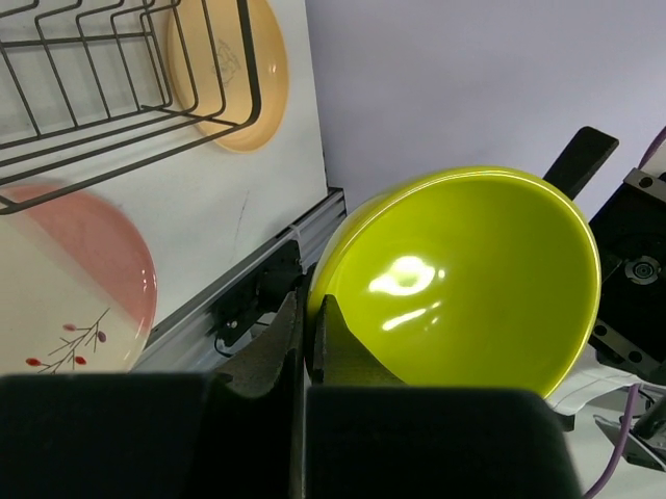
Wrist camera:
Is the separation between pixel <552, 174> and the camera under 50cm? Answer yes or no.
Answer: yes
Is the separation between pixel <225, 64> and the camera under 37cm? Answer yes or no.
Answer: no
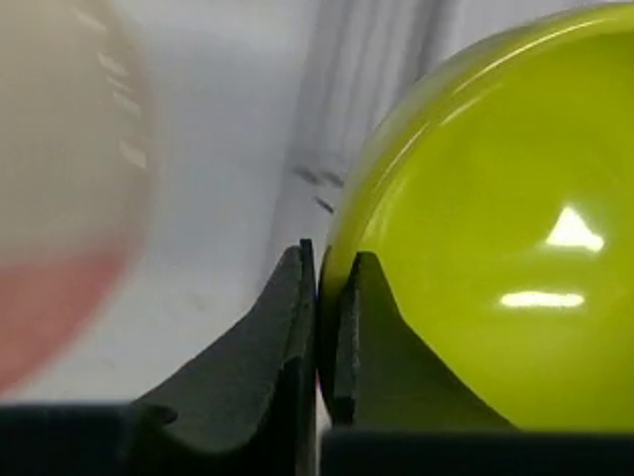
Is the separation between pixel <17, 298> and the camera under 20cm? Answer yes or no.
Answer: no
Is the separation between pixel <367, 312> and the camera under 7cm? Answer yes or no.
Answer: no
